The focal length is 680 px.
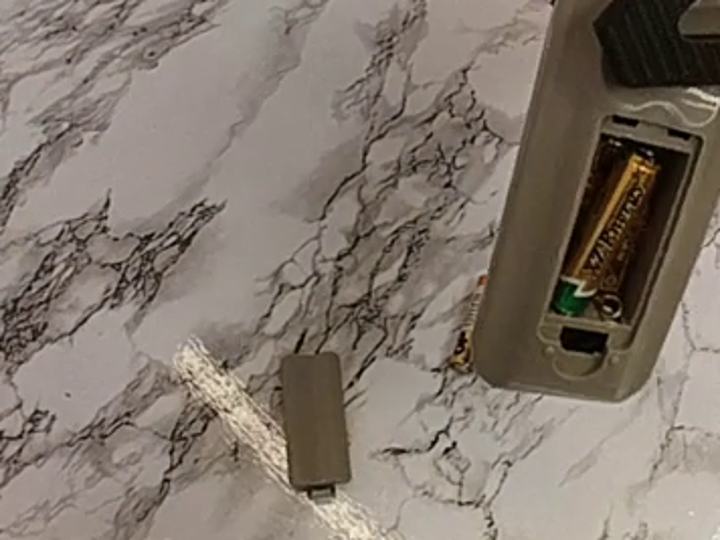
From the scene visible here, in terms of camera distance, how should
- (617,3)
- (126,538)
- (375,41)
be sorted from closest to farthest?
(617,3) < (126,538) < (375,41)

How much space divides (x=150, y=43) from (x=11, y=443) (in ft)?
0.732

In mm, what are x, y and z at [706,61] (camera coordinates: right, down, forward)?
(66, -40, 115)

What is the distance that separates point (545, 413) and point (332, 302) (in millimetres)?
101

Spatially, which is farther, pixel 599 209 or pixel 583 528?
pixel 583 528

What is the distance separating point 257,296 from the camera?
29.3 cm

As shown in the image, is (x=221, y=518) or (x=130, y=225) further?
(x=130, y=225)

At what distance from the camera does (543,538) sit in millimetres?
248

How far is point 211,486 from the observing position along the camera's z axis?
256 millimetres

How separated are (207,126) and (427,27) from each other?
137mm

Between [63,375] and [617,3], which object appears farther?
[63,375]

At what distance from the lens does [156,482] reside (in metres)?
0.255

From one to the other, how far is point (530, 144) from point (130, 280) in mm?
208

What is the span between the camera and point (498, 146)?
332 millimetres

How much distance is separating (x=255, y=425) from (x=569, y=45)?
0.194 metres

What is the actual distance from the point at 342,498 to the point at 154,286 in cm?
12.2

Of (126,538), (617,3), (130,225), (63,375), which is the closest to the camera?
(617,3)

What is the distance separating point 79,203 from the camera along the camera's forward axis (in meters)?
0.311

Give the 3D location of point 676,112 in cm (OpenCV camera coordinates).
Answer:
(6.5, -3.3, 12.8)

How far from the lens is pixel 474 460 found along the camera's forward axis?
0.263 meters

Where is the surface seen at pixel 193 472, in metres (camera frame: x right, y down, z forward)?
(-0.067, 0.079, 0.258)

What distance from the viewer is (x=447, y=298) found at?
0.966 feet

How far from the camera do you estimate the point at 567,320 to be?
0.157 m
